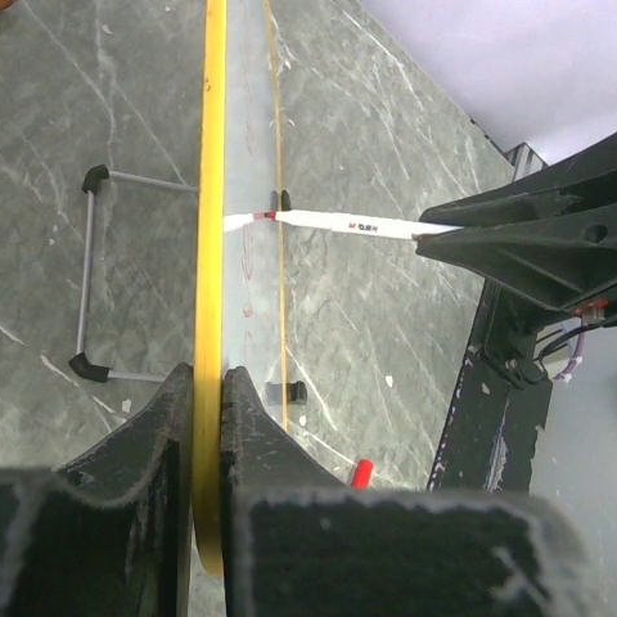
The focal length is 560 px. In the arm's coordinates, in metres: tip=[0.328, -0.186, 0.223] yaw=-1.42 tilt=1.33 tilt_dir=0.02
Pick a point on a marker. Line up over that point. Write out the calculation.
Marker: pixel (334, 221)
Spot straight below the gripper: (46, 469)
Error right in the picture ≈ 0.097 m
Error up in the picture ≈ 0.115 m
Picture right, in the arm's axes = (cos(yaw), sin(yaw)) = (cos(-1.42), sin(-1.42)) = (0.150, -0.989)
Picture up, in the arm's axes = (-sin(yaw), cos(yaw)) = (0.989, 0.150)
Move = error right × picture right + error up × picture up = 0.097 × (0.150, -0.989) + 0.115 × (0.989, 0.150) = (0.128, -0.079) m
New position = tip + move = (0.328, -0.186) + (0.128, -0.079) = (0.456, -0.265) m
Distance to move = √(0.128² + (-0.079)²) = 0.150 m
Already lined up (within 0.02 m)? 0.150 ≥ 0.02, so no
